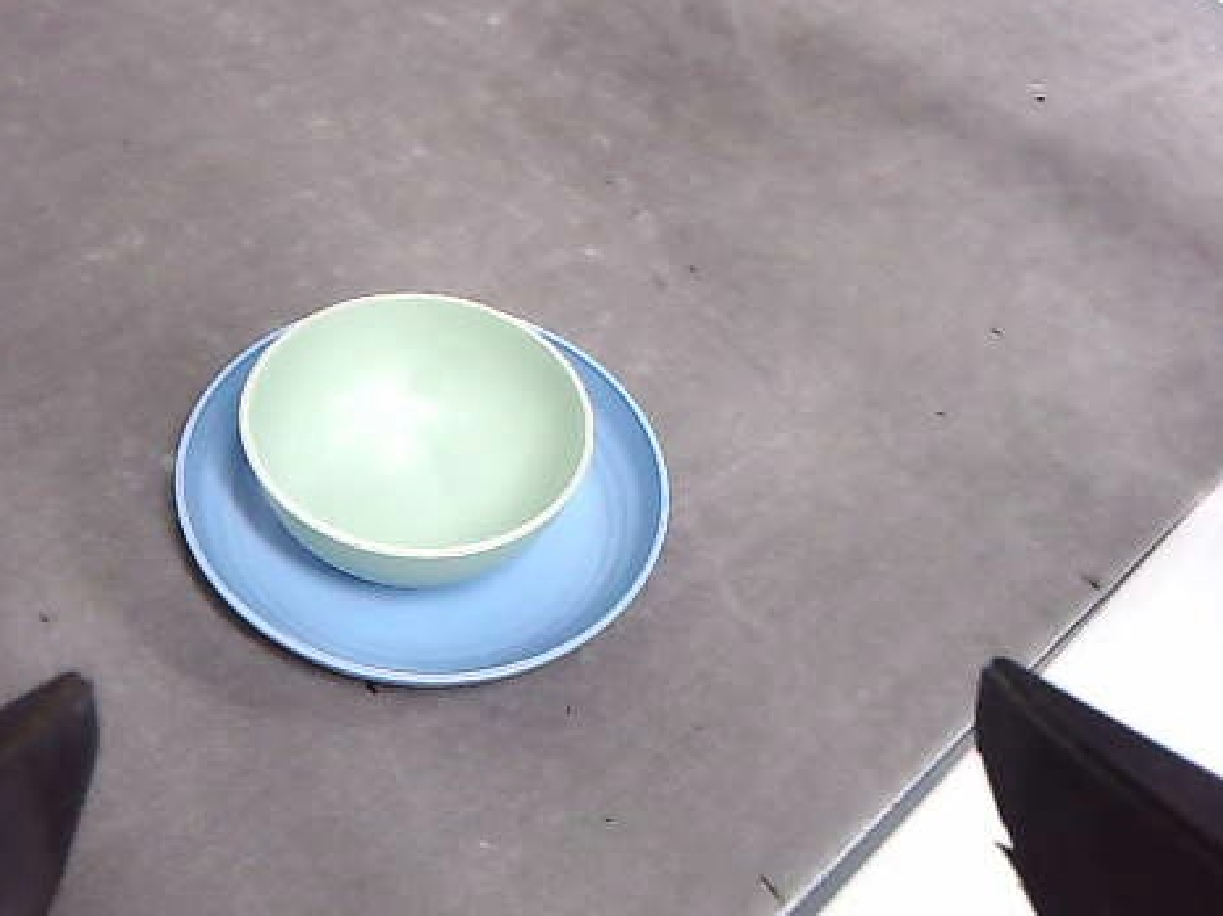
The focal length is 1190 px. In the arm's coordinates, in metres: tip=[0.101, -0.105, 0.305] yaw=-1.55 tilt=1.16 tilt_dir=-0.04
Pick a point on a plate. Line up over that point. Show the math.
Plate: at (513, 620)
Where the gripper would land: below the image
Offset right in the image ≈ 0.020 m
Offset up in the image ≈ 0.209 m
Image right, in the arm's axes = (cos(yaw), sin(yaw)) = (cos(-1.55), sin(-1.55)) = (0.021, -1.000)
Image up, in the arm's axes = (-sin(yaw), cos(yaw)) = (1.000, 0.021)
Move = offset right × image right + offset up × image up = 0.020 × (0.021, -1.000) + 0.209 × (1.000, 0.021) = (0.209, -0.016) m
New position = tip + move = (0.101, -0.105) + (0.209, -0.016) = (0.310, -0.121) m
Length of the move = √(0.209² + (-0.016)²) = 0.210 m
Lined up before moving (within 0.02 m)? 0.210 ≥ 0.02, so no
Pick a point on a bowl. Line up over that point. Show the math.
Bowl: at (413, 423)
Where the gripper would land: below the image
Offset right in the image ≈ -0.026 m
Offset up in the image ≈ 0.305 m
Image right, in the arm's axes = (cos(yaw), sin(yaw)) = (cos(-1.55), sin(-1.55)) = (0.021, -1.000)
Image up, in the arm's axes = (-sin(yaw), cos(yaw)) = (1.000, 0.021)
Move = offset right × image right + offset up × image up = -0.026 × (0.021, -1.000) + 0.305 × (1.000, 0.021) = (0.304, 0.032) m
New position = tip + move = (0.101, -0.105) + (0.304, 0.032) = (0.405, -0.073) m
Length of the move = √(0.304² + 0.032²) = 0.306 m
Lined up before moving (within 0.02 m)? 0.306 ≥ 0.02, so no
